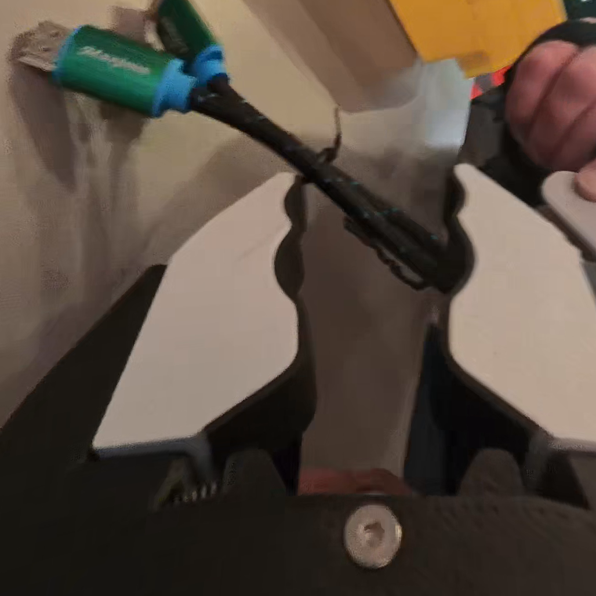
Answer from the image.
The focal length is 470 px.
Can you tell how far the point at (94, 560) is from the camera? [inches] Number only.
2.2
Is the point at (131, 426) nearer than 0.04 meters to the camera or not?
No.
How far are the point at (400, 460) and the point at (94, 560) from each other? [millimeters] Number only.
225
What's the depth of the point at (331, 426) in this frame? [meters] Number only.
0.220
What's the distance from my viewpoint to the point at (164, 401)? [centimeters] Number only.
7.4
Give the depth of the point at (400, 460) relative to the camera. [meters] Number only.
0.261
